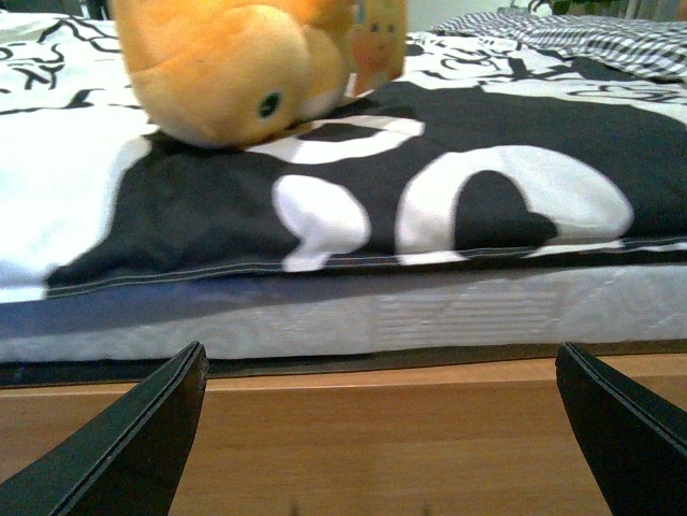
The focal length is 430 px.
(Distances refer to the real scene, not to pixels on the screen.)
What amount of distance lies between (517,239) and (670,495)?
148mm

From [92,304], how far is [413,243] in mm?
157

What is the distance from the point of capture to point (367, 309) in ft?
0.732

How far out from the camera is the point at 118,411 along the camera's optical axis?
0.074 metres

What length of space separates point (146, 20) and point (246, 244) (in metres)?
0.120

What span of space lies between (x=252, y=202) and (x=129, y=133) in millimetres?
119

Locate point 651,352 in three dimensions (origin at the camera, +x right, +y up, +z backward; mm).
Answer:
(178, -52, -245)

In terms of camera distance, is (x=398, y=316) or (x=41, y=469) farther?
(x=398, y=316)

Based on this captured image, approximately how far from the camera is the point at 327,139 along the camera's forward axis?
9.74 inches

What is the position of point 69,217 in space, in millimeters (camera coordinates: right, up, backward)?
(-134, 22, -206)

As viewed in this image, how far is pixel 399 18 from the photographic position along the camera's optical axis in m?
0.313

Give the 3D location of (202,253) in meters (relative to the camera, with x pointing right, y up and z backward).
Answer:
(-0.065, 0.004, -0.196)

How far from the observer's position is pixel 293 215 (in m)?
0.203

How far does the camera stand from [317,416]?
23.3 centimetres

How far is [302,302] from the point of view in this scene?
0.713 feet

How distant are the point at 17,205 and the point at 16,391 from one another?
0.099 metres

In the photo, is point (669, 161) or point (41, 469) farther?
point (669, 161)

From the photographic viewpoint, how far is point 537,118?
27.0 centimetres

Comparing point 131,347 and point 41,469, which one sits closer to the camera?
point 41,469

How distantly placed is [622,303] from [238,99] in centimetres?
23.0

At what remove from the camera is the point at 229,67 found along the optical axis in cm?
20.9
